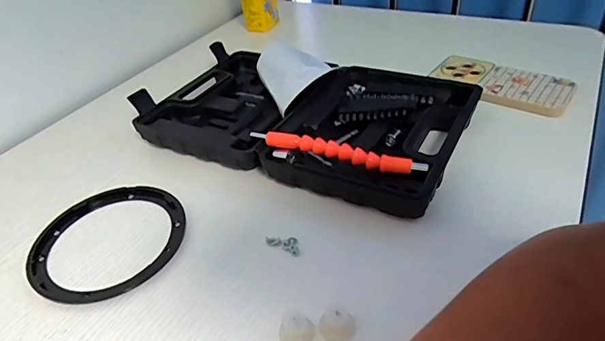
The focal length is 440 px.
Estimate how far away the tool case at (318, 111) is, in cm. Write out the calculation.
Edges: (127, 98), (452, 154)
Physical size ≈ 36.7 cm
Apparent size = √((452 - 127)² + (154 - 98)²) = 330 px
Depth = focal length × physical size / apparent size = 440 × 36.7 / 330 = 48.9 cm
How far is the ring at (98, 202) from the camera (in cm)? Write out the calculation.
Edges: (29, 284), (183, 207)
Physical size ≈ 15.4 cm
Apparent size = √((183 - 29)² + (284 - 207)²) = 172 px
Depth = focal length × physical size / apparent size = 440 × 15.4 / 172 = 39.4 cm
